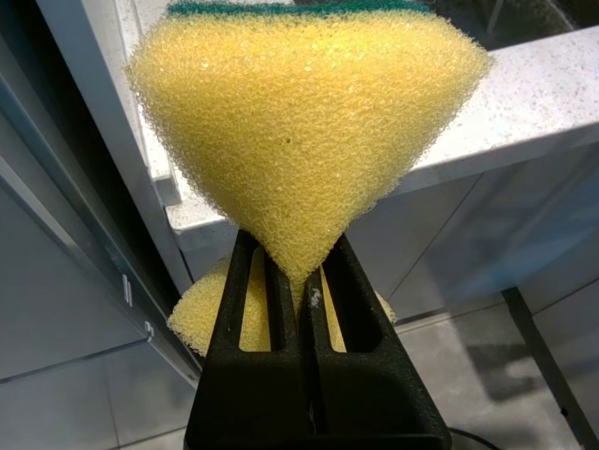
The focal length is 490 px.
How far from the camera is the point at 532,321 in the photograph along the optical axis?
1177 mm

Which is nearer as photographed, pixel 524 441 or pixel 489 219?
pixel 489 219

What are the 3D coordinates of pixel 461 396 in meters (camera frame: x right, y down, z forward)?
(0.373, 0.399, 1.173)

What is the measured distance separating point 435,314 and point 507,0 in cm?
72.8

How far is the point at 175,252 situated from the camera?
0.42 metres

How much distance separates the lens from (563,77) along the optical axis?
463mm

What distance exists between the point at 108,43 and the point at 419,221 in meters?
0.41

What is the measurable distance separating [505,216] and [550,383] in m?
0.71

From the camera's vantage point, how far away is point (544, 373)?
119.4cm

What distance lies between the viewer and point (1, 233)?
0.24 m

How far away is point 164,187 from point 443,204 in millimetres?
327

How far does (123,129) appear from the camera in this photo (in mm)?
277

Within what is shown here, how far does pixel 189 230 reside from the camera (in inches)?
14.72

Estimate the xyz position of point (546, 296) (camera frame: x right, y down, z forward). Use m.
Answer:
(0.525, 0.152, 1.097)

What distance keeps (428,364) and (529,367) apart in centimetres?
23.4

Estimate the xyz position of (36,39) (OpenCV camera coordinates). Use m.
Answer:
(-0.133, -0.094, 0.233)

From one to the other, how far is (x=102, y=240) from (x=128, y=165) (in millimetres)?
65

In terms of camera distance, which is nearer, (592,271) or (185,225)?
(185,225)

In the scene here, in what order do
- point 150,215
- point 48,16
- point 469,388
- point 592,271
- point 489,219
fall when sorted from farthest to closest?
point 469,388, point 592,271, point 489,219, point 150,215, point 48,16

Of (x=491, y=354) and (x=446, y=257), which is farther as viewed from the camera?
(x=491, y=354)

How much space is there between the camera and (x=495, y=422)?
1152 millimetres

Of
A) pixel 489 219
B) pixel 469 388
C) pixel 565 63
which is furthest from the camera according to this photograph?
pixel 469 388

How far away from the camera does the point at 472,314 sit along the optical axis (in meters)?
1.26
